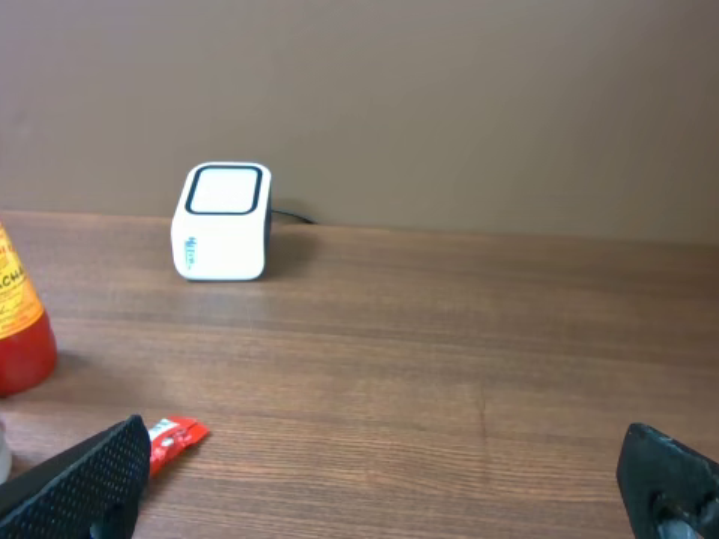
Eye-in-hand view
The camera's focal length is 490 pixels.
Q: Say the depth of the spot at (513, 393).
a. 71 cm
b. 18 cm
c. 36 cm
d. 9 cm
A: c
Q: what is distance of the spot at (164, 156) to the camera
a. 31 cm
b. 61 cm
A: b
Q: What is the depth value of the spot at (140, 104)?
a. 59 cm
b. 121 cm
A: a
